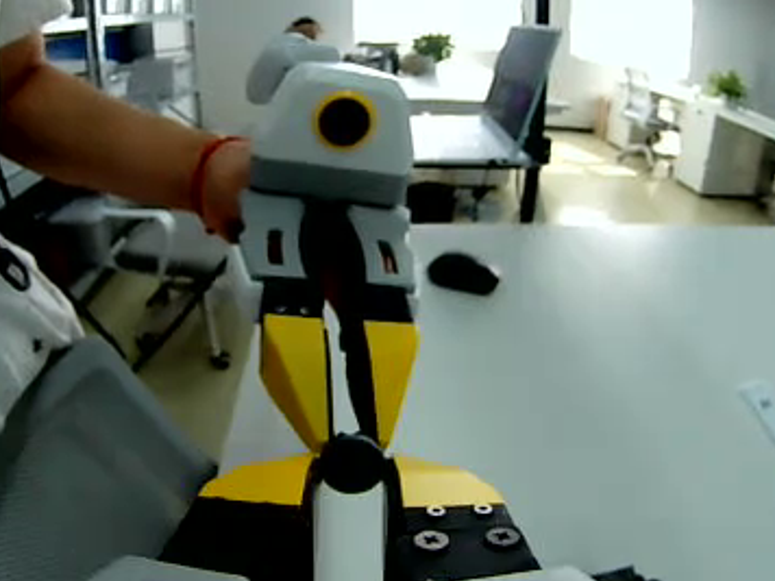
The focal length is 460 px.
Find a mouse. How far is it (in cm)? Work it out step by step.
Location: (458, 270)
Edge pixels: (430, 265), (498, 280)
Apparent span = sqrt((498 - 430)**2 + (280 - 265)**2) = 70 px
Actual span ~ 9.4 cm
Distance from the camera = focal length * actual span / apparent span = 460 * 9.4 / 70 = 61.8 cm
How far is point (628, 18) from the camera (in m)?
3.78
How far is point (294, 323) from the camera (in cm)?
16.4
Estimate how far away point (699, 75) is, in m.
3.89
